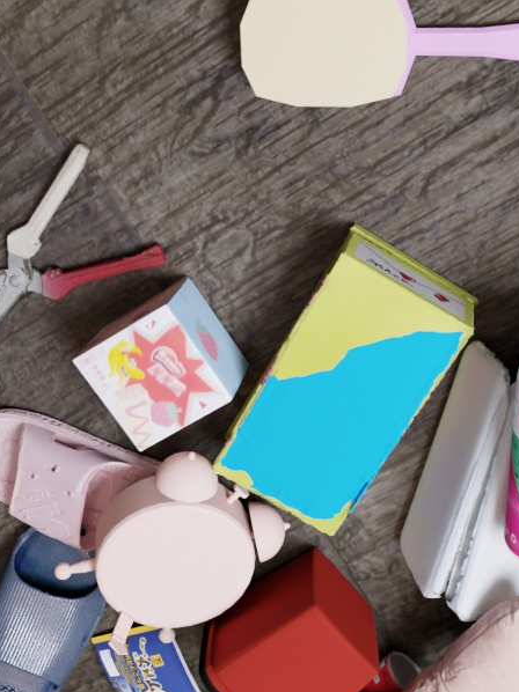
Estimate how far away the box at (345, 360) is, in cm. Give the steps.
Edge pixels: (422, 264), (276, 505)
Real span ≈ 22.5 cm
Apparent span = √((422 - 276)² + (505 - 264)²) = 282 px
Focal length ≈ 1060 px
Depth = focal length · real span / apparent span = 1060 · 22.5 / 282 = 84.6 cm
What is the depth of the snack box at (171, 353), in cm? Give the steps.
Edge pixels: (103, 404), (223, 324)
Real span ≈ 11.6 cm
Apparent span = √((223 - 103)² + (404 - 324)²) = 144 px
Depth = focal length · real span / apparent span = 1060 · 11.6 / 144 = 85.4 cm
